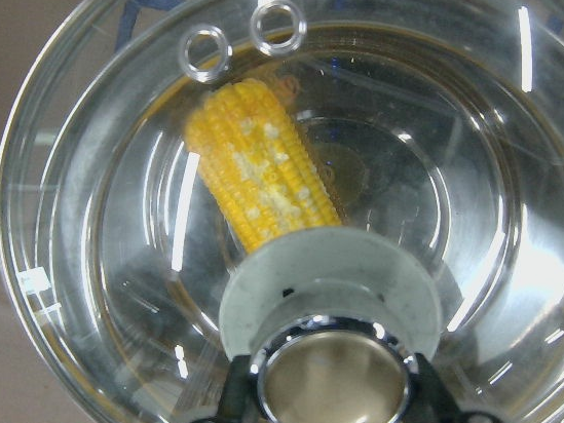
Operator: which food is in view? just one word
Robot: corn
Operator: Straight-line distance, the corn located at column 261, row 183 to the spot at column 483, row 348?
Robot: about 14.4 cm
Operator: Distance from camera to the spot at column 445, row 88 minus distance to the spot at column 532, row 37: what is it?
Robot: about 7.1 cm
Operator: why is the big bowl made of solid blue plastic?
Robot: it isn't blue, the bowl is clear and see-through.
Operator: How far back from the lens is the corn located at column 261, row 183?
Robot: about 21.1 cm
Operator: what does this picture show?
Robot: a robot's or hand-held gripper's view looking down into a clear round bowl with a yellow piece in it and a pale round part in front of the camera.
